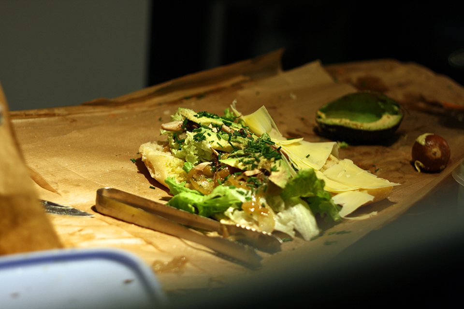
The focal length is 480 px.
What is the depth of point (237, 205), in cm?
41.5
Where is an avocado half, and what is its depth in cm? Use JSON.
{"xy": [360, 118], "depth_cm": 66.2}
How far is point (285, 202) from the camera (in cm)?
42.0
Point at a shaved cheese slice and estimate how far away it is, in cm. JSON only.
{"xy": [355, 176], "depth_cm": 47.0}
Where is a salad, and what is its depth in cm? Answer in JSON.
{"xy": [261, 174], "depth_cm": 42.8}
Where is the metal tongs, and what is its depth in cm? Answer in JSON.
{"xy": [183, 222], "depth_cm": 39.6}
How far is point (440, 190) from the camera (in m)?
0.431
